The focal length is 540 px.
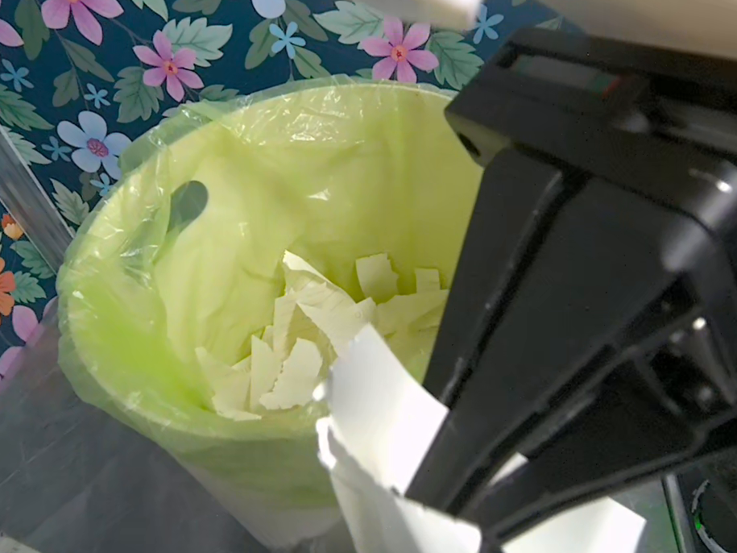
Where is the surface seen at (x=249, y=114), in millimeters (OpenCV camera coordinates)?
(-80, -103, 370)

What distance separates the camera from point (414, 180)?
399mm

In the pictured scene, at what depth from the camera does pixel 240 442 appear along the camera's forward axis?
0.21 meters

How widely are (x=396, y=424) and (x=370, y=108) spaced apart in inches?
11.99

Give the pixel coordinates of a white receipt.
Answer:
(410, 525)

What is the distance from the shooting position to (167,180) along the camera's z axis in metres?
0.35

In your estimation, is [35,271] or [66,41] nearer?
[66,41]

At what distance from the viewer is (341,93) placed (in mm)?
369

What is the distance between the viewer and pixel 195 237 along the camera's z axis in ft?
1.27

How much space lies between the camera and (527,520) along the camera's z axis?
4.38 inches

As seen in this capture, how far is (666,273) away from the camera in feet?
0.24

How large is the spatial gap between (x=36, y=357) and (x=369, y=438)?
28.69 inches

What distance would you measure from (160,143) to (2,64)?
37.2cm

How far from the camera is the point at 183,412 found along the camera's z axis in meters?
0.23

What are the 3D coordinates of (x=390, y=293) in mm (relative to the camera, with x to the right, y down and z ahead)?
(20, 14, 481)

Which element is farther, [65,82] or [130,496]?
[65,82]

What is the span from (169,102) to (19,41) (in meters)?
0.15

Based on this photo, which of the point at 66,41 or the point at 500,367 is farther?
the point at 66,41
